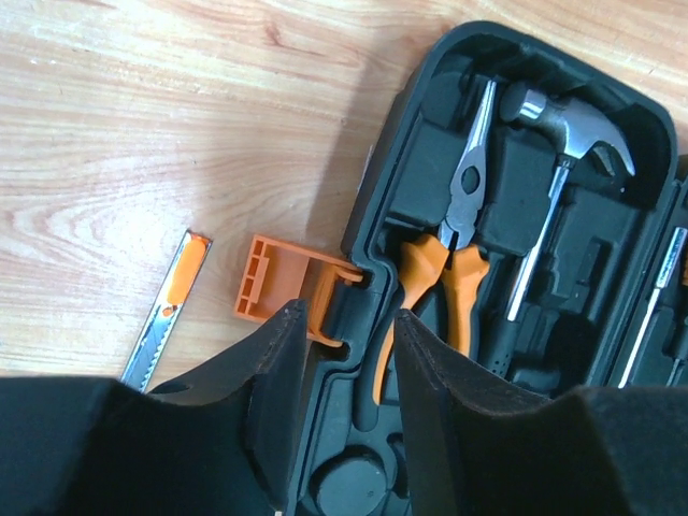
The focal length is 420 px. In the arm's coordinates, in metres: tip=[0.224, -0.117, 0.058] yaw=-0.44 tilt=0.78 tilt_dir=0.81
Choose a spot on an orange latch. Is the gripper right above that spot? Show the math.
Orange latch: pixel (274, 280)
Where the gripper would land: (331, 298)
Error right in the image ≈ -0.021 m
Error up in the image ≈ 0.005 m
Image right, in the arm's axes = (cos(yaw), sin(yaw)) = (cos(-0.44), sin(-0.44)) = (0.905, -0.426)
Image up, in the arm's axes = (-sin(yaw), cos(yaw)) = (0.426, 0.905)
Move = error right × image right + error up × image up = -0.021 × (0.905, -0.426) + 0.005 × (0.426, 0.905) = (-0.017, 0.013) m
Goal = tip + move = (0.224, -0.117) + (-0.017, 0.013) = (0.207, -0.104) m
Distance to move = √((-0.017)² + 0.013²) = 0.021 m
Lined up (within 0.02 m)? 0.021 ≥ 0.02, so no
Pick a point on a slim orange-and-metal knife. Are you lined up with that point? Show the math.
Slim orange-and-metal knife: pixel (168, 312)
Where the gripper would land: (331, 298)
Error right in the image ≈ -0.066 m
Error up in the image ≈ -0.008 m
Image right, in the arm's axes = (cos(yaw), sin(yaw)) = (cos(-0.44), sin(-0.44)) = (0.905, -0.426)
Image up, in the arm's axes = (-sin(yaw), cos(yaw)) = (0.426, 0.905)
Move = error right × image right + error up × image up = -0.066 × (0.905, -0.426) + (-0.008) × (0.426, 0.905) = (-0.063, 0.021) m
Goal = tip + move = (0.224, -0.117) + (-0.063, 0.021) = (0.161, -0.096) m
Distance to move = √((-0.063)² + 0.021²) = 0.066 m
Lined up (within 0.02 m)? 0.066 ≥ 0.02, so no
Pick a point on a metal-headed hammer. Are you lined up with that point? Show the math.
Metal-headed hammer: pixel (570, 129)
Where the gripper would land: (331, 298)
Error right in the image ≈ 0.110 m
Error up in the image ≈ 0.075 m
Image right, in the arm's axes = (cos(yaw), sin(yaw)) = (cos(-0.44), sin(-0.44)) = (0.905, -0.426)
Image up, in the arm's axes = (-sin(yaw), cos(yaw)) = (0.426, 0.905)
Move = error right × image right + error up × image up = 0.110 × (0.905, -0.426) + 0.075 × (0.426, 0.905) = (0.132, 0.021) m
Goal = tip + move = (0.224, -0.117) + (0.132, 0.021) = (0.356, -0.096) m
Distance to move = √(0.132² + 0.021²) = 0.134 m
Lined up (within 0.02 m)? 0.134 ≥ 0.02, so no
